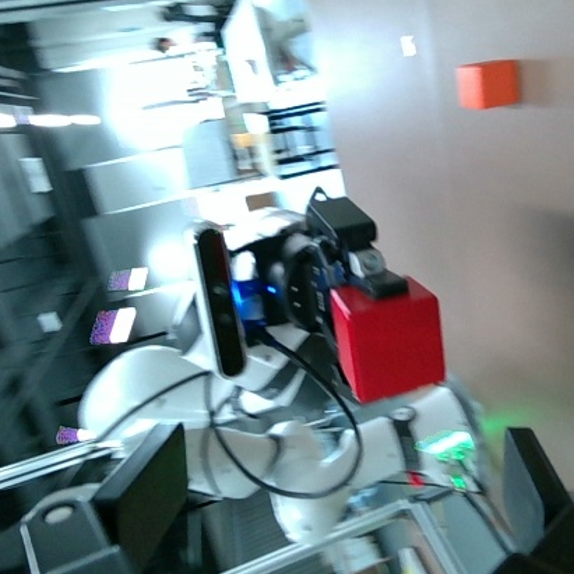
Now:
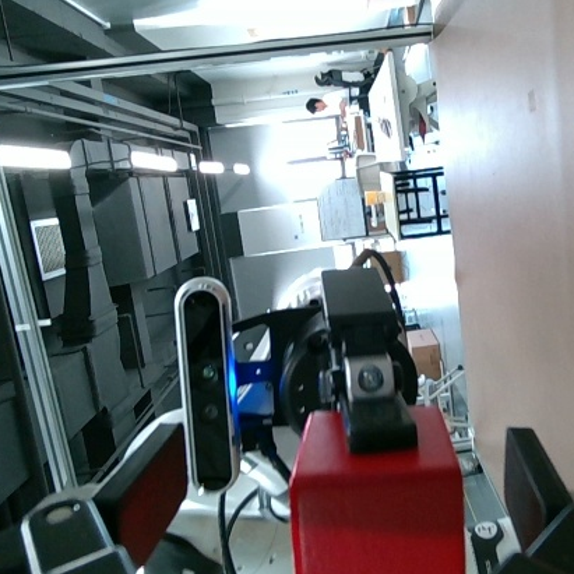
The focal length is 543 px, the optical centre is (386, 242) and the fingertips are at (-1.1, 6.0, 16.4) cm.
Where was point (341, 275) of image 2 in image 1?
[327, 201]
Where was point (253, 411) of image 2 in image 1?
[247, 318]
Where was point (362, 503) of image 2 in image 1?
[386, 323]
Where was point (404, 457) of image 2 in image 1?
[403, 298]
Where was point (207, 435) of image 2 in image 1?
[225, 335]
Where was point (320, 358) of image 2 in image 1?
[307, 266]
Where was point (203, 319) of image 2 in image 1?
[211, 251]
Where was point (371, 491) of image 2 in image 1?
[391, 316]
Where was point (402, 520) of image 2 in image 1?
[408, 329]
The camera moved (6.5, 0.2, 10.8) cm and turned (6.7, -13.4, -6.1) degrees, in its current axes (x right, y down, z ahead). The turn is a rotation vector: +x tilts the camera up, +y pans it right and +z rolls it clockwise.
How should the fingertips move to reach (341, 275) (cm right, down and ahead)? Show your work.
In image 1: (327, 201)
Lens distortion: small
Without the rotation = (327, 201) rotated by (-6.7, 13.4, 6.1) degrees = (456, 265)
Shift in x = 456 − 341 = 115 px
Pixels from centre = 456 − 386 = 70 px
Depth = (focal length × move right − pixels from centre × move ahead) ÷ shift = (543 × 6.5 − 70 × 10.8) ÷ 115 = (3529.5 − 756) ÷ 115 = 2773.5 ÷ 115 = 24.1 cm
Right of the camera = (x − centre x) × depth ÷ focal length = (341 − 386) × 24.1 ÷ 543 = -2.0 cm
Down from the camera = (y − centre y) × depth ÷ focal length = (275 − 242) × 24.1 ÷ 543 = 1.5 cm
From the fingertips = (right, down, depth) − fingertips = (-2.0, 1.5, 24.1) − (-1.1, 6.0, 16.4) = (-0.9, -4.5, 7.7) cm
Between the fingers? no
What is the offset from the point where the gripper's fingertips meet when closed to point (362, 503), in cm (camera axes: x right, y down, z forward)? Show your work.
In image 1: (386, 323)
Lens distortion: small
Without the rotation = (386, 323) rotated by (-6.7, 13.4, 6.1) degrees = (504, 399)
Shift in x = 504 − 362 = 142 px
Pixels from centre = 504 − 386 = 118 px
Depth = (focal length × move right − pixels from centre × move ahead) ÷ shift = (543 × 6.5 − 118 × 10.8) ÷ 142 = (3529.5 − 1274.4) ÷ 142 = 2255.1 ÷ 142 = 15.9 cm
Right of the camera = (x − centre x) × depth ÷ focal length = (362 − 386) × 15.9 ÷ 543 = -0.7 cm
Down from the camera = (y − centre y) × depth ÷ focal length = (503 − 242) × 15.9 ÷ 543 = 7.6 cm
From the fingertips = (right, down, depth) − fingertips = (-0.7, 7.6, 15.9) − (-1.1, 6.0, 16.4) = (0.4, 1.6, -0.5) cm
Between the fingers? maybe
